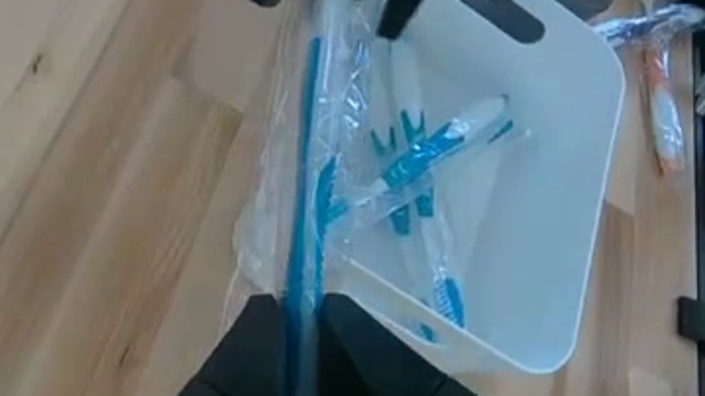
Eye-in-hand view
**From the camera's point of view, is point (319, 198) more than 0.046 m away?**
yes

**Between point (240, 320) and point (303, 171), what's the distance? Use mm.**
roughly 28 mm

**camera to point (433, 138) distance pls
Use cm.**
Around 34.2 cm.

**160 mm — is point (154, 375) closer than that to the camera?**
no

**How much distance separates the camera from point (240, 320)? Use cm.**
Looks like 9.2 cm.

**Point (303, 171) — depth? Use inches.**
The camera is 4.2 in from point (303, 171).

